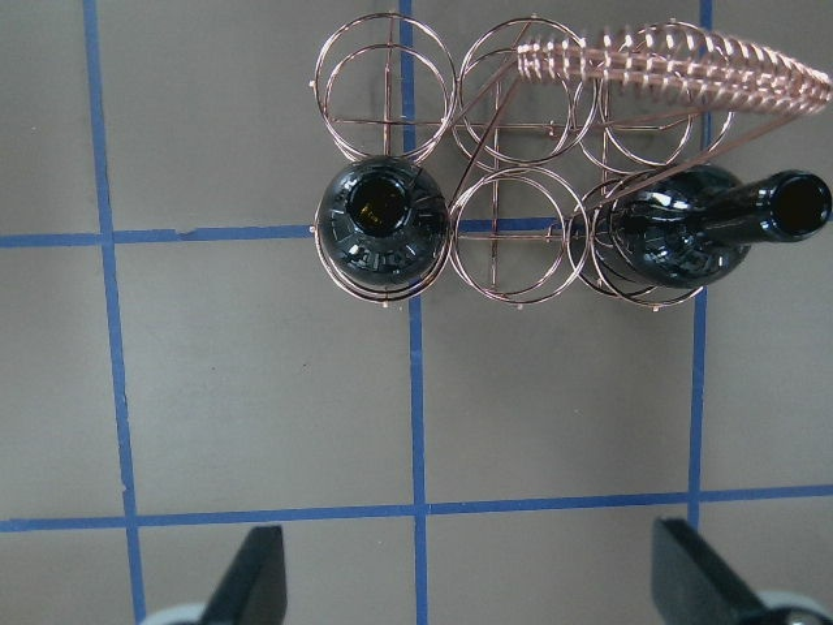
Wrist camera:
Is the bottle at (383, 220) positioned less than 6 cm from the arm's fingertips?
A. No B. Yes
A
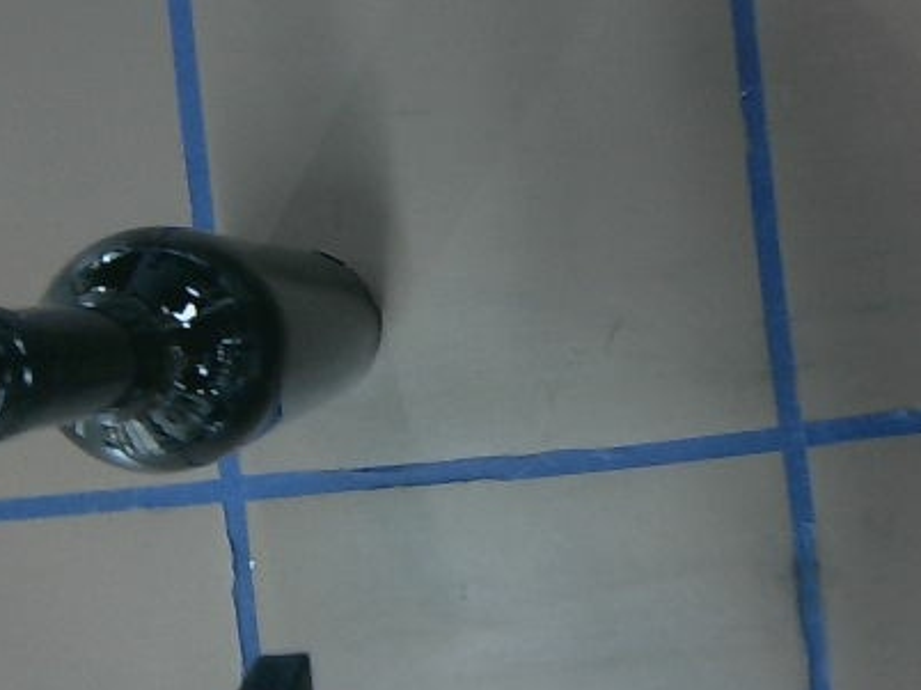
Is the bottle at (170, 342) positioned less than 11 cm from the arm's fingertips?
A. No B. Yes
A
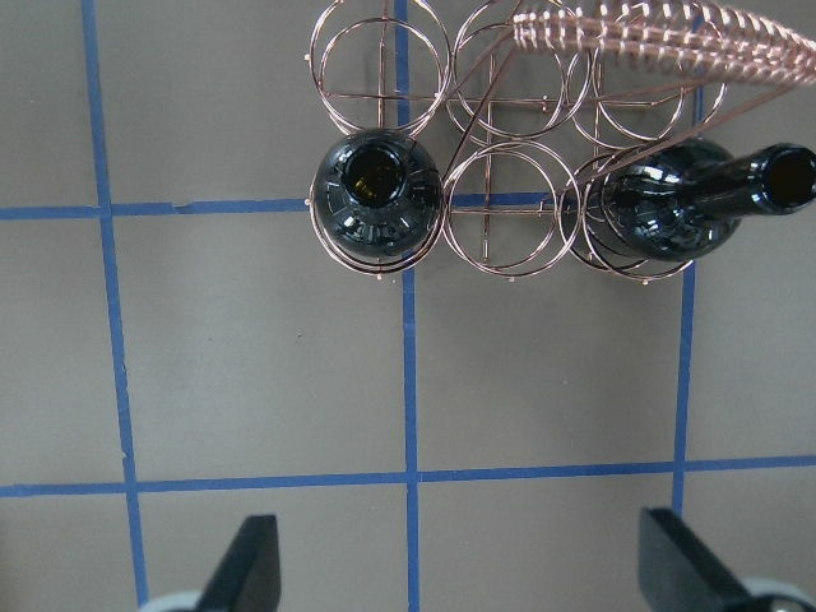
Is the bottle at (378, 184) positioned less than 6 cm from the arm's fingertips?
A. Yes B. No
B
